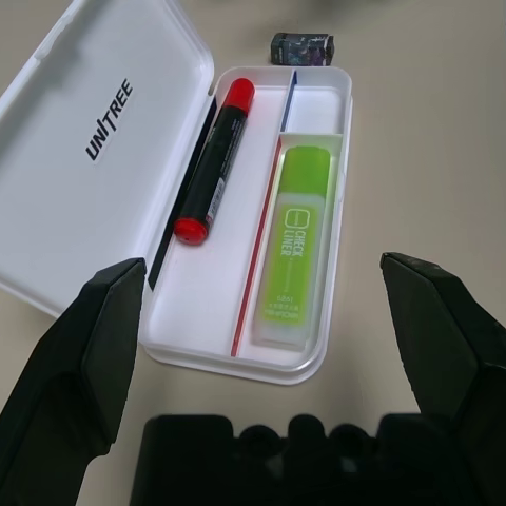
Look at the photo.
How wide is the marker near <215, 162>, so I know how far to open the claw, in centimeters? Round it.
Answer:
About 2 centimeters
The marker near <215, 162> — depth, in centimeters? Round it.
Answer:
About 23 centimeters
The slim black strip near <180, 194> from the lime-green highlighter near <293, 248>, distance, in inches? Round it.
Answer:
About 3 inches
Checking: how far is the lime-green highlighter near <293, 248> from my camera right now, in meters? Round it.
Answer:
About 0.20 meters
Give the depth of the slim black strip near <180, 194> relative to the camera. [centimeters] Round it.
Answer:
About 23 centimeters
